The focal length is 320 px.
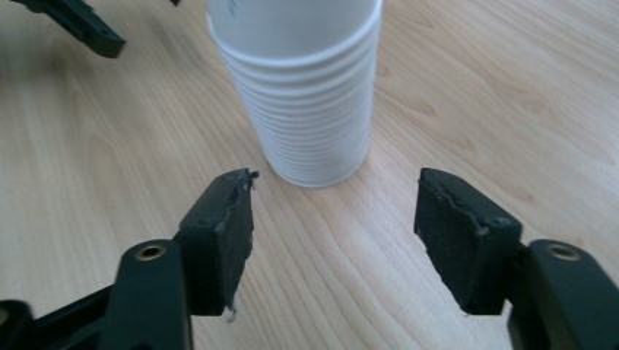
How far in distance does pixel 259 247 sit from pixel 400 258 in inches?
3.41

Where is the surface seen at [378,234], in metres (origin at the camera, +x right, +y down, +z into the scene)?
(0.043, 0.037, 0.195)

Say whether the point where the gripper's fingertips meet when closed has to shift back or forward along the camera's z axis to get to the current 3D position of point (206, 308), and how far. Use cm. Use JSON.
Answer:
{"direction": "back", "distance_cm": 3.9}

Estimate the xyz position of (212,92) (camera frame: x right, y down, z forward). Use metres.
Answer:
(-0.080, -0.068, 0.263)

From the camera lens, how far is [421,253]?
187mm

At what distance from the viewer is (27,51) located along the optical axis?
0.316 metres

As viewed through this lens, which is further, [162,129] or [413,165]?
[162,129]

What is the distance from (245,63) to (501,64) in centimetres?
21.2

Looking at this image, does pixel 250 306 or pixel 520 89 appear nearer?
pixel 250 306

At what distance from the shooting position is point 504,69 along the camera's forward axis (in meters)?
0.239

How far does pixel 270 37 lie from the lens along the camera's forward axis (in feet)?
0.363

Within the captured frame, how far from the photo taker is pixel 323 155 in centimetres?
17.7

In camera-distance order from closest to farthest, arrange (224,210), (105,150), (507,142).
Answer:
1. (224,210)
2. (507,142)
3. (105,150)

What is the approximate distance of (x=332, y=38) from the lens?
0.377 feet

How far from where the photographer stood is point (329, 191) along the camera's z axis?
0.694 feet

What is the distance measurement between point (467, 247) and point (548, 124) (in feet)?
0.643

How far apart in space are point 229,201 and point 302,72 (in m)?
0.066

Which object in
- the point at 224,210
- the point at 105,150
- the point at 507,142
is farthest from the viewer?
the point at 105,150

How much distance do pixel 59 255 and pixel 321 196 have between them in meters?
0.183

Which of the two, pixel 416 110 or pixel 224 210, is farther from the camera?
pixel 416 110

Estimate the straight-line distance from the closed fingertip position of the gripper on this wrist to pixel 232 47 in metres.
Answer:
0.068

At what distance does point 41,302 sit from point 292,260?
16.3cm

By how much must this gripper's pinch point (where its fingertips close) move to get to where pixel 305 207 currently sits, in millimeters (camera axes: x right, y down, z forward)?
(-11, 15, 96)

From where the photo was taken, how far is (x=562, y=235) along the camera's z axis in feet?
0.597

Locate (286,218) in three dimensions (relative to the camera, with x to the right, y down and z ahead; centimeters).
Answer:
(-1.4, 2.8, 20.7)

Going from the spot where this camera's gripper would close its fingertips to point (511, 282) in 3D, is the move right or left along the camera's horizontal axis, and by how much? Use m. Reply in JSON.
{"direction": "right", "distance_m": 0.036}

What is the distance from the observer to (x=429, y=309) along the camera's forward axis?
0.568 ft
